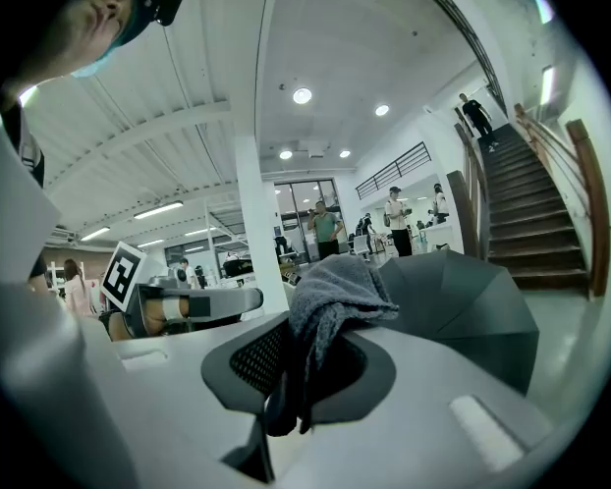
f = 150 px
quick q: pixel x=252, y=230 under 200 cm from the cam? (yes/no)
yes
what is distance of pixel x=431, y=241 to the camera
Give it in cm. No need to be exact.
The estimated depth of pixel x=431, y=241 from the camera is 166 cm.
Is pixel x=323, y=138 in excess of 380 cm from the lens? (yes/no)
yes
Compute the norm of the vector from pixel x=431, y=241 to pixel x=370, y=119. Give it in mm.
Pixel x=431, y=241 and pixel x=370, y=119 are 5969 mm apart.
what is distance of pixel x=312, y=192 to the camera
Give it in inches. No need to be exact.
Looking through the camera, pixel x=312, y=192 is about 303 in away.
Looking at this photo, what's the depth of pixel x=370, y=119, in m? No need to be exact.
Relative to the camera, pixel x=370, y=119 sits at a depth of 4.69 m.
